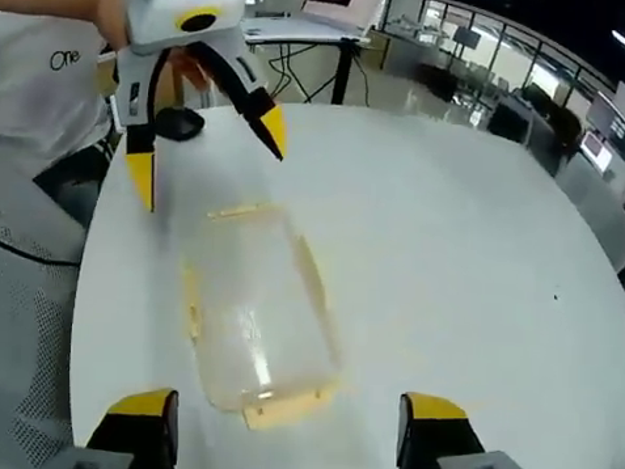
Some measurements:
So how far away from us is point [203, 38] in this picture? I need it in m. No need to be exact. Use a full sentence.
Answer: The depth of point [203, 38] is 0.16 meters.
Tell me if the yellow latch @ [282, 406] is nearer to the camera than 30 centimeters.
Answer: yes
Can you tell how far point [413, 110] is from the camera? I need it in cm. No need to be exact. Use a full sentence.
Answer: In this image, the depth of point [413, 110] is roughly 302 centimeters.
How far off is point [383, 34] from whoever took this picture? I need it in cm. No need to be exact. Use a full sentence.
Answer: Along the camera's viewing axis, point [383, 34] is 359 centimeters out.
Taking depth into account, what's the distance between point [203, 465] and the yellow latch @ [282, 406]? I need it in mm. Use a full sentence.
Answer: The direct distance between point [203, 465] and the yellow latch @ [282, 406] works out to 72 millimeters.
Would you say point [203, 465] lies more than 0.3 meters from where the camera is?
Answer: no
